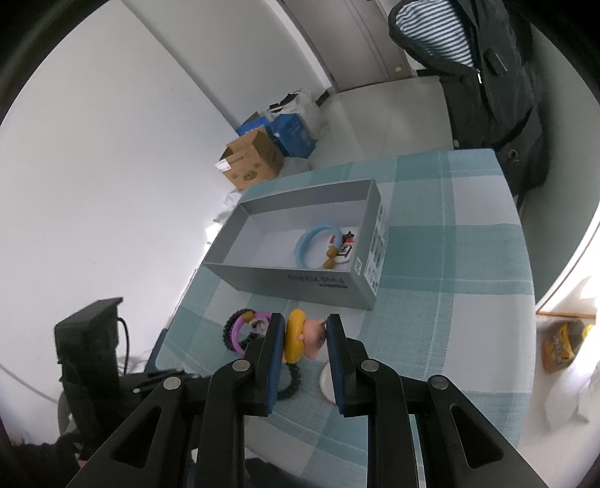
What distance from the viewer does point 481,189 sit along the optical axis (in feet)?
0.61

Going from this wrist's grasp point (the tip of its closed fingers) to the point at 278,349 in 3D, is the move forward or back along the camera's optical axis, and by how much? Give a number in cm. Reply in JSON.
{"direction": "back", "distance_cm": 3.5}

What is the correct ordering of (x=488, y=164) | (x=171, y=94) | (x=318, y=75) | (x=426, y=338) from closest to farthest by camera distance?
(x=426, y=338), (x=488, y=164), (x=171, y=94), (x=318, y=75)

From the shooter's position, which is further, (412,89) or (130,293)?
(412,89)

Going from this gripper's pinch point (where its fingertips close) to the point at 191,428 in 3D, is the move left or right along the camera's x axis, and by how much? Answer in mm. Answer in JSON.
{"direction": "left", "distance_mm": 41}

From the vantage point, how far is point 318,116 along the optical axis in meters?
1.35

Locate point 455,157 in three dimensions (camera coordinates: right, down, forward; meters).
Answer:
(0.192, -0.132, 0.231)

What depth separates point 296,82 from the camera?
1561mm

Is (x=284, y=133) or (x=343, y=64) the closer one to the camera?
(x=284, y=133)

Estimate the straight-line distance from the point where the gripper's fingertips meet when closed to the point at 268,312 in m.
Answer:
0.12

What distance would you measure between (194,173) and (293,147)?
21.91 inches

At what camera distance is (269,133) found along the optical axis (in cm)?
108.2

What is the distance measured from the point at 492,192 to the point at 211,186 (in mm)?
1193

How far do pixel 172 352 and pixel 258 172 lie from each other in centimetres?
95.7

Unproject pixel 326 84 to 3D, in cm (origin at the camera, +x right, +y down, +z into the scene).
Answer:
(21.4, -181.5, 187.9)

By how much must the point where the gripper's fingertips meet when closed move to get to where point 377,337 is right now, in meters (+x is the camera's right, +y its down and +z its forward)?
(0.056, 0.024, 0.041)

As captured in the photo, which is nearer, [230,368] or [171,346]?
[230,368]

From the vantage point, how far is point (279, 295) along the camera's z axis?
0.775ft

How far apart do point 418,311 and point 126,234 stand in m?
1.07

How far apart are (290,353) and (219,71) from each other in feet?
5.22

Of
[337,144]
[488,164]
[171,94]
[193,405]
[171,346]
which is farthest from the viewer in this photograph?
[337,144]

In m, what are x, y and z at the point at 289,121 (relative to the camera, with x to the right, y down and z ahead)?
(-0.094, -0.787, 1.136)

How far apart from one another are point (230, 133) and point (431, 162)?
1.22m

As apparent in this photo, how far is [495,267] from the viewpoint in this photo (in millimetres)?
144

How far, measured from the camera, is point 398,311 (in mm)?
174

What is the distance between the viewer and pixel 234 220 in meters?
0.28

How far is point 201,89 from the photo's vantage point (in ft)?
3.09
